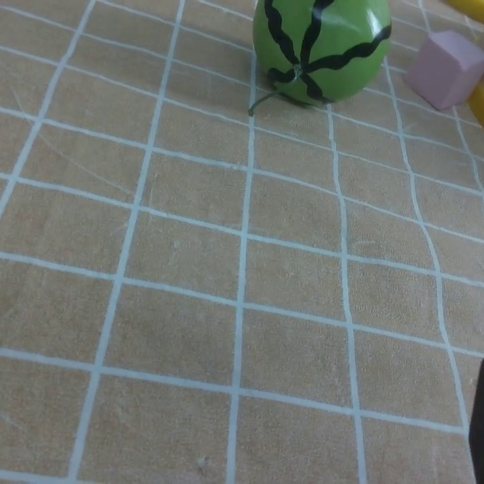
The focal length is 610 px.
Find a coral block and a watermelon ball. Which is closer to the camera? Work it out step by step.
Coral block: at (450, 64), depth: about 38.7 cm
Watermelon ball: at (319, 37), depth: about 29.8 cm
Compare the depths: 29.8 < 38.7
Closer to the camera: watermelon ball
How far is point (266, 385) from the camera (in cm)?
21.8
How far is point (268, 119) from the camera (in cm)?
32.8
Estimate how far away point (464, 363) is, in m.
0.26
